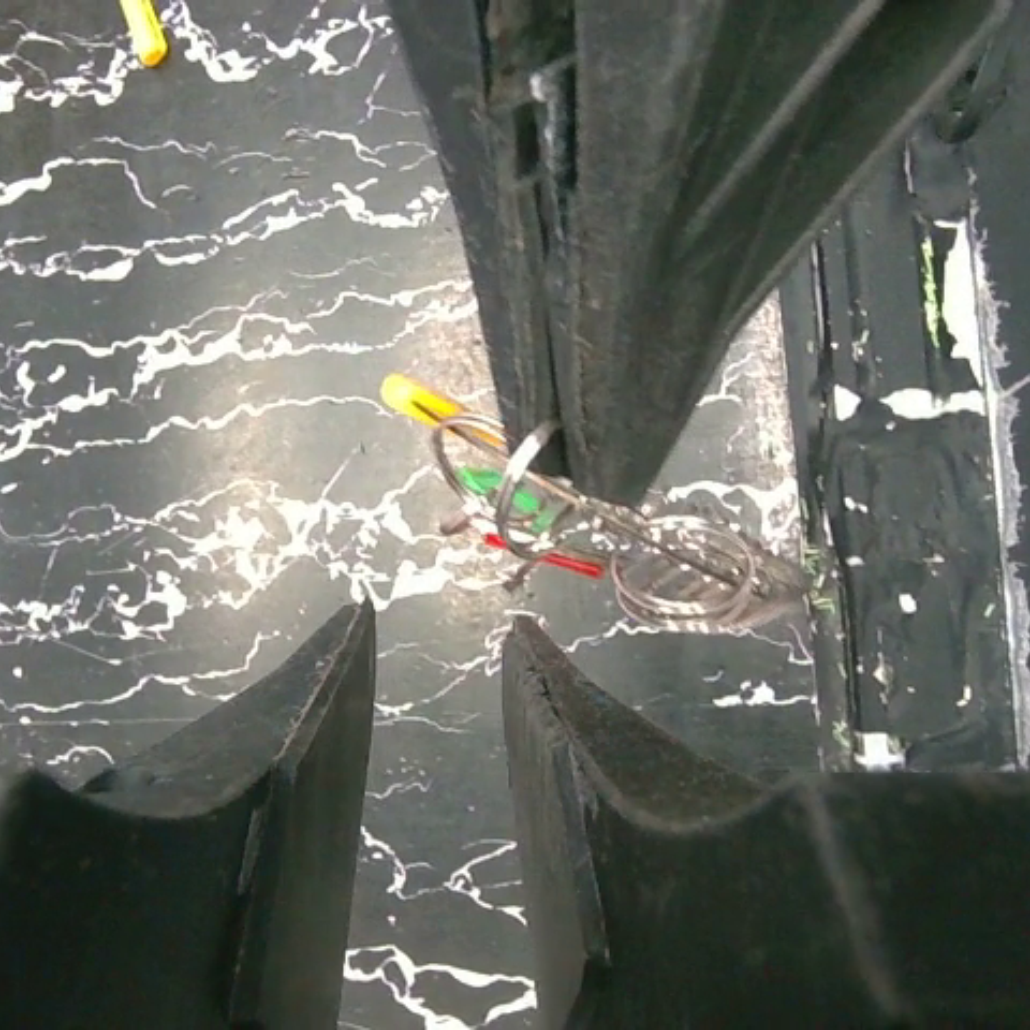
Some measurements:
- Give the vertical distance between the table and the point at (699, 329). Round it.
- It's 29 centimeters up.
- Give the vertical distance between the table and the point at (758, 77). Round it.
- It's 31 centimeters up.
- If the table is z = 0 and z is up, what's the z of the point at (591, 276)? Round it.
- Its height is 31 centimeters.
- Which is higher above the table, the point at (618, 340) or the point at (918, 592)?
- It's the point at (618, 340).
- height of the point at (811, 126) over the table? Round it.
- It's 29 centimeters up.
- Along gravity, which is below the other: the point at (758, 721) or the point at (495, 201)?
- It's the point at (758, 721).
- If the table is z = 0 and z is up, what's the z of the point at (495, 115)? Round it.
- Its height is 32 centimeters.
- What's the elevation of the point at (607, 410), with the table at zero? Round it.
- It's 30 centimeters up.
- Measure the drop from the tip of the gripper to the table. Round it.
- The drop is 26 centimeters.
